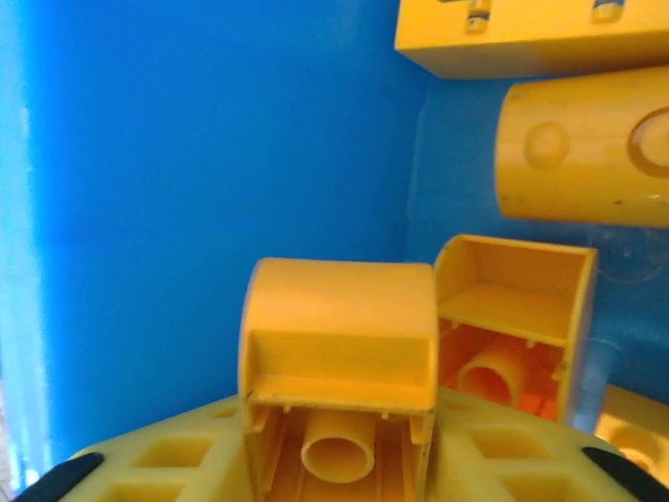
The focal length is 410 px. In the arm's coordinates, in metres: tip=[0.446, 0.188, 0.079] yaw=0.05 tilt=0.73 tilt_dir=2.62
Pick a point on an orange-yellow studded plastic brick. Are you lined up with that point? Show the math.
Orange-yellow studded plastic brick: pixel (338, 349)
Going straight down, the gripper lands at: (340, 406)
Error right in the picture ≈ 0.017 m
Error up in the picture ≈ 0.022 m
Picture right, in the arm's axes = (cos(yaw), sin(yaw)) = (cos(0.05), sin(0.05)) = (0.999, 0.050)
Picture up, in the arm's axes = (-sin(yaw), cos(yaw)) = (-0.050, 0.999)
Move = error right * picture right + error up * picture up = 0.017 * (0.999, 0.050) + 0.022 * (-0.050, 0.999) = (0.016, 0.023) m
Goal = tip + move = (0.446, 0.188) + (0.016, 0.023) = (0.462, 0.211) m
Distance to move = sqrt(0.016^2 + 0.023^2) = 0.028 m
Lined up (within 0.02 m)? 0.028 >= 0.02, so no
